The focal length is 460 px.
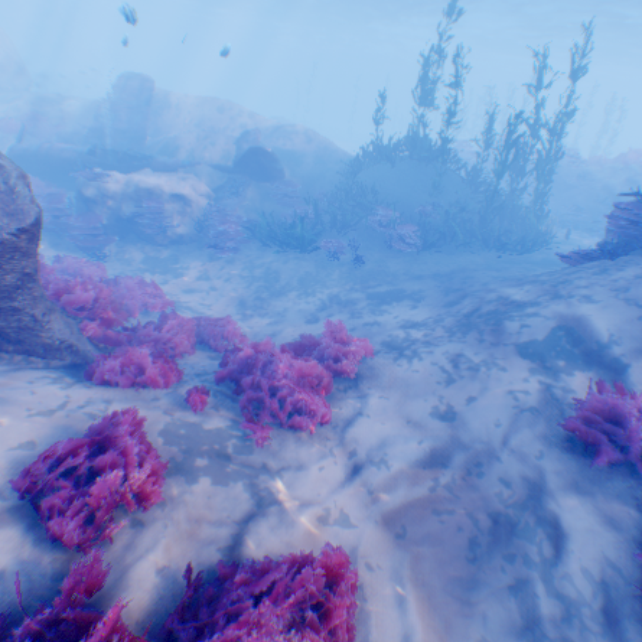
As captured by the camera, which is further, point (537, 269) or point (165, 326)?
point (537, 269)

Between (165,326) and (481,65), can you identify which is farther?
(481,65)

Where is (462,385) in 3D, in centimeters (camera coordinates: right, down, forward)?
(219, 95, 709)

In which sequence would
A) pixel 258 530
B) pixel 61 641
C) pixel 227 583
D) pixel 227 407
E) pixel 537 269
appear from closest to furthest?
pixel 61 641 → pixel 227 583 → pixel 258 530 → pixel 227 407 → pixel 537 269

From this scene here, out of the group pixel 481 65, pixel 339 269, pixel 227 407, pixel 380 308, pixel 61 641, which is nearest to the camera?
pixel 61 641

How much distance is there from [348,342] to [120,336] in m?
3.99

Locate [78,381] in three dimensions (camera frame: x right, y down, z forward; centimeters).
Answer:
(-316, 74, 651)

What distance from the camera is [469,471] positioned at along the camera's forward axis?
5711 mm

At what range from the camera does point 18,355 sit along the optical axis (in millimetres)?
7151

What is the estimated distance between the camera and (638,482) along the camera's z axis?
5097mm

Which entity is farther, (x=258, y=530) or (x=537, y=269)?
(x=537, y=269)

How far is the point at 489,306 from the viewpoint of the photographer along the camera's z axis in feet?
31.1

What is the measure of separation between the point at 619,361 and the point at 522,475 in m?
2.82

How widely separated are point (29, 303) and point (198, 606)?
16.4 feet

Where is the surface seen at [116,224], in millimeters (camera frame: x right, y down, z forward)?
(-6813, -3352, 15812)

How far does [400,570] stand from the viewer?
16.1ft

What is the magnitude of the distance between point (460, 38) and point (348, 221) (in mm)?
45518

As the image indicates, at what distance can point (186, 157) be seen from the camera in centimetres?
1787

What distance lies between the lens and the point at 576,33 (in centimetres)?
3705

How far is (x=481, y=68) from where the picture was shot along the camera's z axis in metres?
72.7

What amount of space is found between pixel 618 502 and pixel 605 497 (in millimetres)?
126

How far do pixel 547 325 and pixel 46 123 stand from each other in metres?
27.1

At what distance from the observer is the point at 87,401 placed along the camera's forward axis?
581 cm
